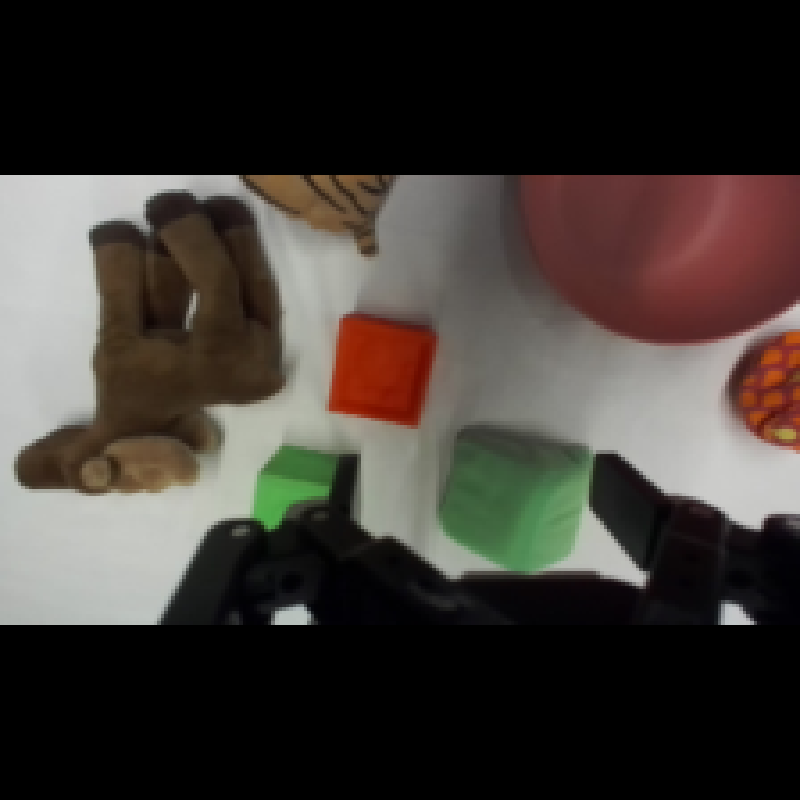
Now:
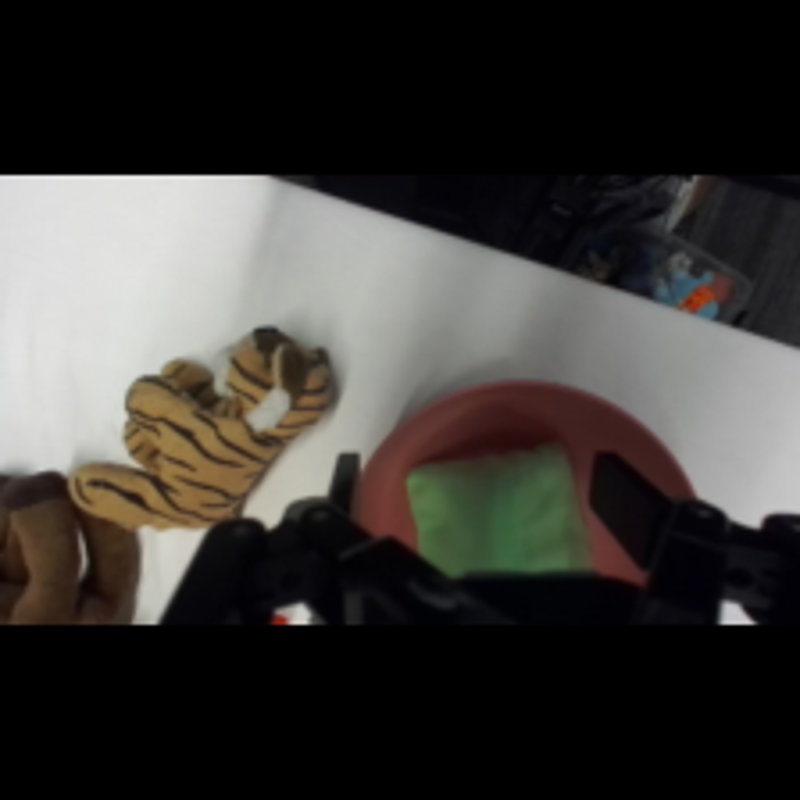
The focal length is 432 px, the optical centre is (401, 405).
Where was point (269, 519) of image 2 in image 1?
[400, 229]
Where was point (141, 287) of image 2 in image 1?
out of view
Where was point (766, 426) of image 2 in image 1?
out of view
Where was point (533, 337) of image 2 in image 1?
out of view
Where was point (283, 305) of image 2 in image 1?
out of view
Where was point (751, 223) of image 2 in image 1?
out of view
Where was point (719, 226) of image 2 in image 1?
out of view
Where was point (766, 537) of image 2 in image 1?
on the gripper
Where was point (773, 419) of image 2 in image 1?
out of view
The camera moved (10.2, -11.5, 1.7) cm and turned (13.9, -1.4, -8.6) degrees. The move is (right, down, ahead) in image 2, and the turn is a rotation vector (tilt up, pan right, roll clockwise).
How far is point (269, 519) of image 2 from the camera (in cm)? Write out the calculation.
Match in image 1: (400, 229)
Lens distortion: small
With the camera's turn undone = (400, 229) rotated by (-13.9, 1.4, 8.6) degrees = (427, 344)
Shift in y = 344 - 519 = -175 px
Pixels from centre = 344 - 405 = -61 px
Depth = (focal length * move down - pixels from centre * move ahead) / shift = (432 * (-11.5) - (-61) * 1.7) / (-175) = (-4968 - (-103.7)) / (-175) = -4864.3 / (-175) = 27.8 cm
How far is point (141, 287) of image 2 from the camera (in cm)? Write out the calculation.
Match in image 1: out of view, so can't triangulate
Depth: about 28.0 cm
